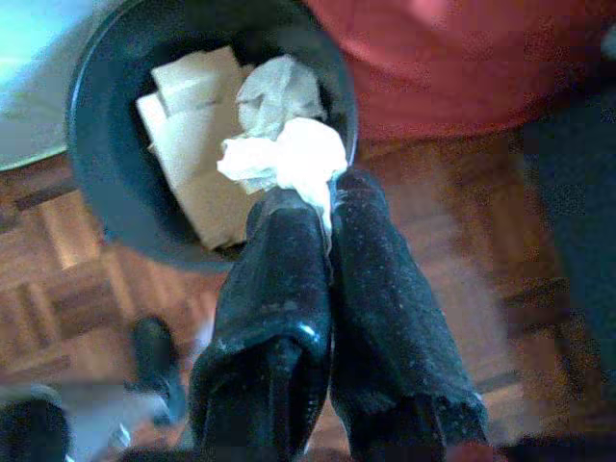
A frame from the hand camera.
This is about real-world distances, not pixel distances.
[request] Please give distance of the spot at pixel x=92, y=97 from the spot at pixel x=512, y=29.
[reply] I get 431 millimetres.
[request] Estimate the distance from the camera to the spot at pixel x=139, y=88.
[reply] 483 millimetres or so.
[request] What is the Euclidean distance between the spot at pixel x=217, y=64 and the spot at pixel x=494, y=267?
[reply] Just about 544 millimetres.
[request] I'd like the distance from the camera to the spot at pixel x=92, y=97.
[reply] Roughly 428 millimetres.
[request] distance from camera to the spot at pixel x=40, y=45?
[reply] Roughly 407 millimetres.
[request] Depth estimate for the spot at pixel x=512, y=29, please.
[reply] 350 millimetres, roughly.
[request] Estimate how far the spot at pixel x=49, y=324 lies from the spot at pixel x=139, y=88 in the physical scene.
[reply] roughly 515 millimetres
[request] Find the depth of the spot at pixel x=49, y=324.
[reply] The spot at pixel x=49, y=324 sits about 730 millimetres away.
